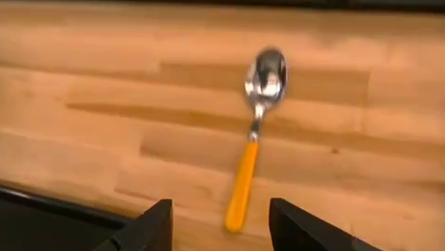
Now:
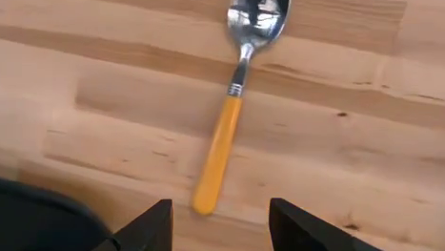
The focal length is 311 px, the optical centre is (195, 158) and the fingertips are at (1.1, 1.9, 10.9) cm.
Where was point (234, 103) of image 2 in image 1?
[253, 147]
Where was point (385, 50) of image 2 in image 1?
[360, 104]
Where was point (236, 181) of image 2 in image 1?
[258, 205]
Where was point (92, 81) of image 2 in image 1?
[152, 137]
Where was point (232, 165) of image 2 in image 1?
[253, 193]
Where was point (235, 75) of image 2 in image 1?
[253, 128]
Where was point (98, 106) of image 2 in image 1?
[156, 154]
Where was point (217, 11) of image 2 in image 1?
[238, 86]
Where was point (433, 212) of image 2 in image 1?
[423, 226]
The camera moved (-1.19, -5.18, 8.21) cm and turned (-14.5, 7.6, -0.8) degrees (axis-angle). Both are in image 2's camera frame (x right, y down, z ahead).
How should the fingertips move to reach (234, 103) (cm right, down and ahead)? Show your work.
Same point in image 1: (253, 147)
Lens distortion: small
Without the rotation = (253, 147) rotated by (14.5, -7.6, 0.8) degrees = (213, 67)
Parallax in y = 67 - 103 = -36 px
Pixels from centre = 67 - 158 = -91 px
Depth = (focal length · move down - pixels from centre · move ahead) / parallax = (311 · (-5.18) - (-91) · 8.21) / (-36) = (-1610.98 - (-747.11)) / (-36) = -863.87 / (-36) = 24.0 cm
Right of the camera = (x - centre x) · depth / focal length = (234 - 195) · 24.0 / 311 = 3.0 cm
Down from the camera = (y - centre y) · depth / focal length = (103 - 158) · 24.0 / 311 = -4.2 cm
Offset = (right, down, depth) - fingertips = (3.0, -4.2, 24.0) - (1.1, 1.9, 10.9) = (1.9, -6.1, 13.1) cm
Between the fingers? no
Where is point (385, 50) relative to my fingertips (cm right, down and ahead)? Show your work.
Same point in image 1: (360, 104)
Lens distortion: small
Without the rotation = (360, 104) rotated by (14.5, -7.6, 0.8) degrees = (322, 26)
Parallax in x = 322 - 385 = -63 px
Pixels from centre = 322 - 195 = 127 px
Depth = (focal length · move right - pixels from centre · move ahead) / parallax = (311 · (-1.19) - 127 · 8.21) / (-63) = (-370.09 - 1042.67) / (-63) = -1412.76 / (-63) = 22.4 cm
Right of the camera ≈ 13.8 cm
Down from the camera ≈ -7.9 cm
Offset = (right, down, depth) - fingertips = (13.8, -7.9, 22.4) - (1.1, 1.9, 10.9) = (12.7, -9.8, 11.5) cm
Between the fingers? no
